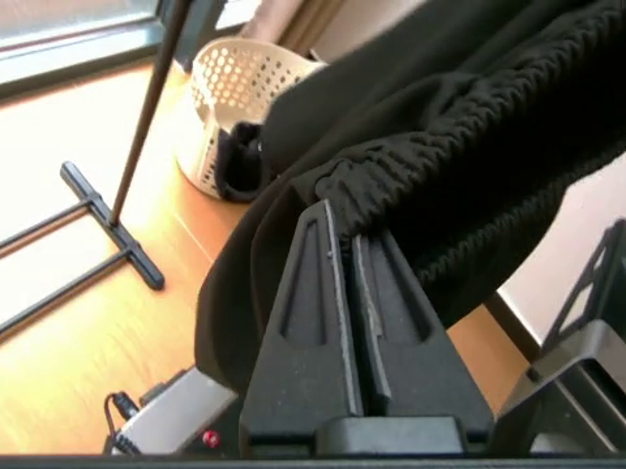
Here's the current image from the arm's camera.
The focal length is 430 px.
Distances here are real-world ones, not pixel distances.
**Question:** Estimate the distance that separates point [61, 107] and point [29, 335]. Tell me briefly.
**Answer:** Around 629 mm, point to point.

**Question:** What's the z-distance of point [485, 313] from the camera? Tell me briefly.
**Answer:** The camera is 1684 mm from point [485, 313].

**Question:** Depth ordering question: point [134, 387] in front of point [540, 330] relative to the camera? Answer yes or no.
**Answer:** yes

**Question:** Can you measure point [204, 111] to point [184, 440]? Tell me briefly.
**Answer:** Best guess: 694 mm.

**Question:** Am I right that point [184, 440] is closer to the camera than point [29, 335], or not? Answer yes or no.
**Answer:** yes

**Question:** Camera-wise, point [204, 111] or point [61, 107], which is closer? Tell me briefly.
**Answer:** Pretty sure it's point [204, 111].

**Question:** Point [134, 387] and point [540, 330]: distance? Tell me briefly.
**Answer:** Estimated: 1413 mm.

